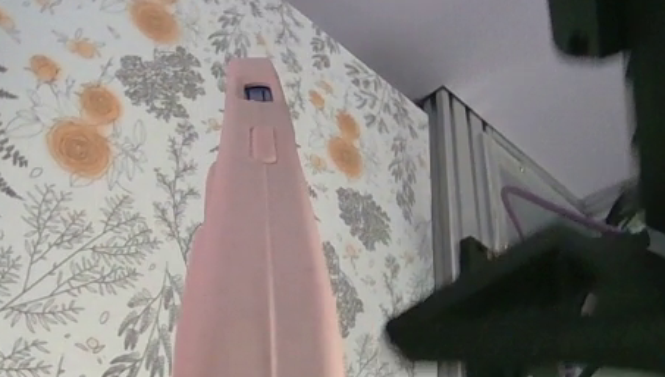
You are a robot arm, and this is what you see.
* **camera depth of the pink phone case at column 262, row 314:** 6.6 cm.
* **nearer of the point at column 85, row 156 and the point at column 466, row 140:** The point at column 85, row 156.
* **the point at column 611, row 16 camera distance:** 16.9 cm.
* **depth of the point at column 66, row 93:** 37.8 cm.
